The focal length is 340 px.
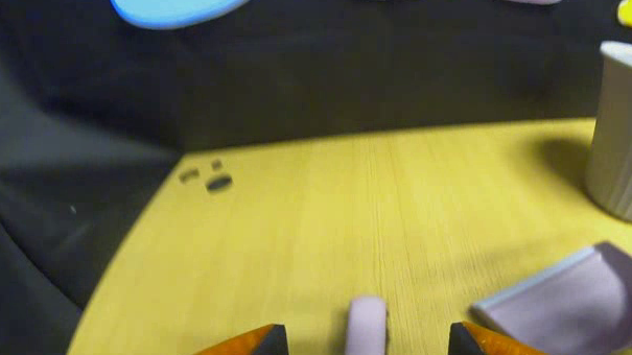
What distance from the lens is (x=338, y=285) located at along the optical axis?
1.265 feet

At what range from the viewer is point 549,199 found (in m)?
0.434

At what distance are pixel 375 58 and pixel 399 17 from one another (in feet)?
0.332

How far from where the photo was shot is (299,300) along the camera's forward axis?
0.377 meters

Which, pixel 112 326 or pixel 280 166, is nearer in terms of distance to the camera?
pixel 112 326

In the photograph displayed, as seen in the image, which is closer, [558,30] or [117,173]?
[558,30]

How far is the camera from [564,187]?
449 millimetres

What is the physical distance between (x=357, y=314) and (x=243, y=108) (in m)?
0.516

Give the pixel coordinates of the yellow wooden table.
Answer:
[319, 219]

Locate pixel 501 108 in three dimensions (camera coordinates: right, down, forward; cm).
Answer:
(39.4, -17.4, 62.3)

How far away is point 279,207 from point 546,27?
25.01 inches

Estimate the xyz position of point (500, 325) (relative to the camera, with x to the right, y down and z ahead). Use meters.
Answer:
(0.186, 0.175, 0.275)

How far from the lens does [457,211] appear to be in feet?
1.510

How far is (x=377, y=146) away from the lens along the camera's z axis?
67.6cm

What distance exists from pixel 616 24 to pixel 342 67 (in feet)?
2.038

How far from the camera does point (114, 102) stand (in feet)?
2.063

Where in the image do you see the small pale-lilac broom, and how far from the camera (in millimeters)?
(363, 354), 252 millimeters

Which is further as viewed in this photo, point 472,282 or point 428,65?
point 428,65

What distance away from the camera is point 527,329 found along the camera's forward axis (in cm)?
25.9

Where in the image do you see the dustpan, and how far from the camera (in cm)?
(580,311), 24.9 cm
